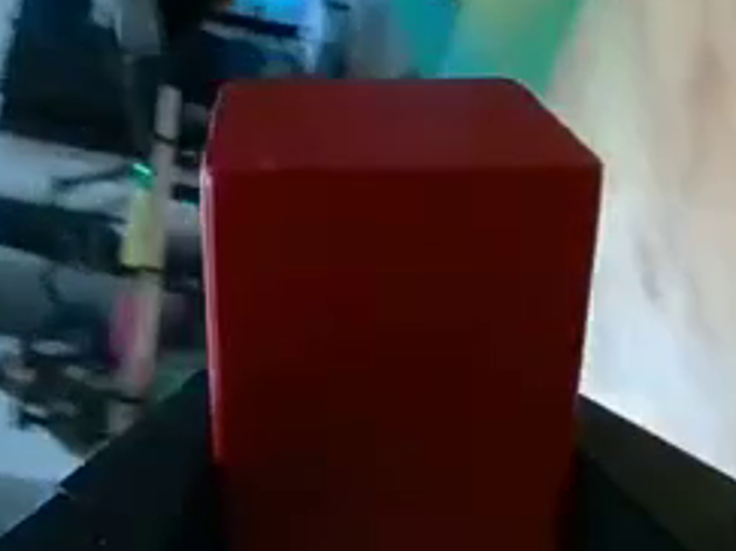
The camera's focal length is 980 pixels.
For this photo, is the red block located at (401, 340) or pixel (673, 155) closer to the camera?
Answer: red block located at (401, 340)
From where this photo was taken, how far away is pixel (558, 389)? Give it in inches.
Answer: 3.2
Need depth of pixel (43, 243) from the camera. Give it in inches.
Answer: 151.5
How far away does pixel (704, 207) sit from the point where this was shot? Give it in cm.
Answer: 44.2
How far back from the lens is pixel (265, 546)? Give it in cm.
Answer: 8.5
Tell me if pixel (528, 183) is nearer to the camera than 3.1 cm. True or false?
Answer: False
